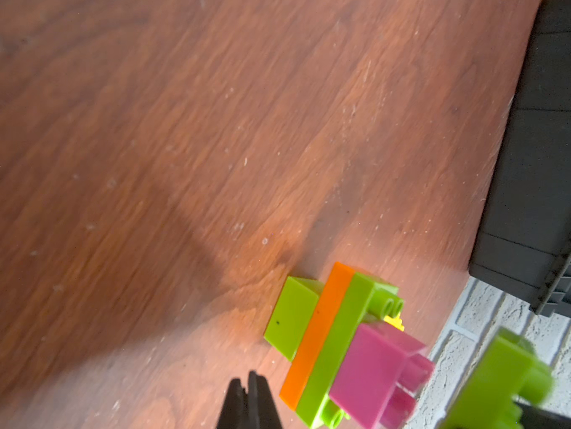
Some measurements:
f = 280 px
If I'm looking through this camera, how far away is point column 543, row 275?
About 426 mm.
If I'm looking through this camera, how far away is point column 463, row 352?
About 585 mm.
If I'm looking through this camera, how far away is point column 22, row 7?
About 48 mm.
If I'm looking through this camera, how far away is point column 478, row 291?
About 609 mm.
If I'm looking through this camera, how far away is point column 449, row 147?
About 250 mm.
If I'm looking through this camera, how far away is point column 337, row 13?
About 110 mm.
